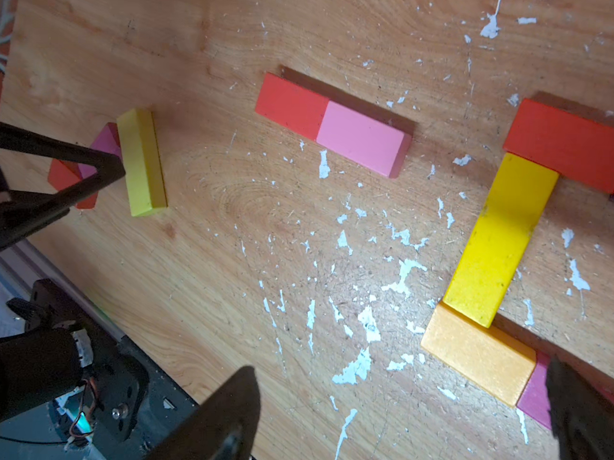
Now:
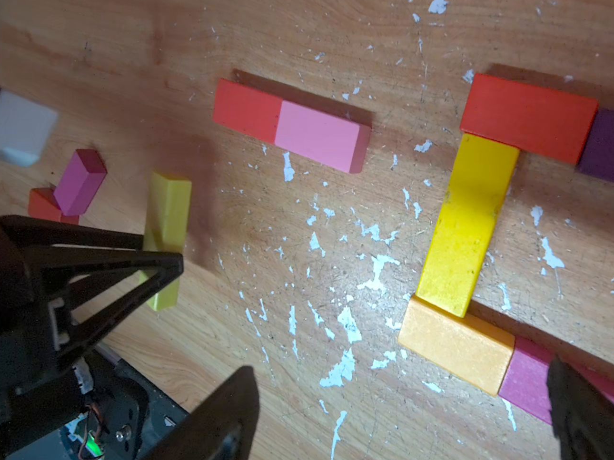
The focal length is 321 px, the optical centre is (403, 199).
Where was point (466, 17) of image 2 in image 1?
[516, 45]
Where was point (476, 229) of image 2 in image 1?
[509, 244]
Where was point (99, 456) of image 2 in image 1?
[88, 433]
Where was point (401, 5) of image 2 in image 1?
[454, 26]
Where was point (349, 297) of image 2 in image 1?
[372, 297]
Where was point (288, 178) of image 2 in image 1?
[322, 175]
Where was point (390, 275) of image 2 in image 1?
[416, 280]
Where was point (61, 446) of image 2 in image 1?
[48, 419]
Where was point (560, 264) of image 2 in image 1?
[586, 286]
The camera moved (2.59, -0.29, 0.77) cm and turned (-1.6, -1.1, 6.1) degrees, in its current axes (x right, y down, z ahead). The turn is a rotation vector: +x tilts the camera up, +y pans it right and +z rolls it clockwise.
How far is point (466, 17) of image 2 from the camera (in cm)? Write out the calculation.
In image 1: (516, 45)
Lens distortion: small, but non-square pixels can throw off triangulation
Depth by eye ≈ 17.9 cm
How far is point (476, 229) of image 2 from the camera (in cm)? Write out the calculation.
In image 1: (509, 244)
Lens distortion: small
Without the rotation = (509, 244) rotated by (1.6, 1.1, -6.1) degrees = (519, 223)
Parallax in x = 519 − 476 = 43 px
Pixels from centre = 519 − 403 = 116 px
Depth = (focal length × move right − pixels from centre × move ahead) ÷ parallax = (321 × 2.59 − 116 × 0.77) ÷ 43 = (831.39 − 89.32) ÷ 43 = 742.07 ÷ 43 = 17.3 cm
